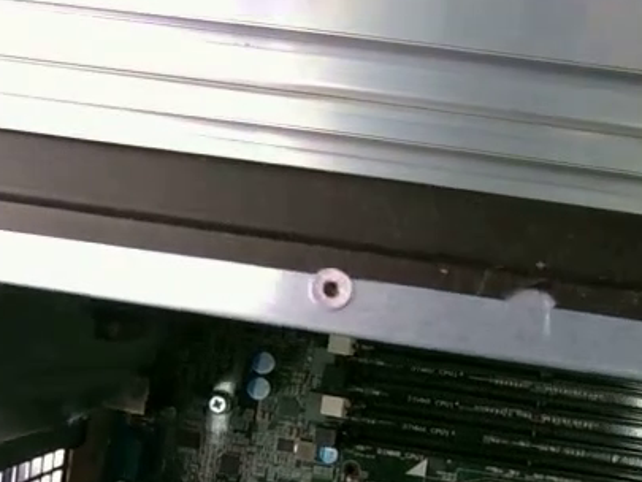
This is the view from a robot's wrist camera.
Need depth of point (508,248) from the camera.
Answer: Somewhere near 7.0 cm.
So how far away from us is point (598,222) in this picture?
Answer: Close to 6.9 cm.
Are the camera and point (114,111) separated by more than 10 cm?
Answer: Yes.
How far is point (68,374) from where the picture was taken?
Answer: About 13.7 cm.
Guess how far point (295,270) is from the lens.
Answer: That's 7.4 cm.
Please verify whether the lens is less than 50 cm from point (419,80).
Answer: Yes.
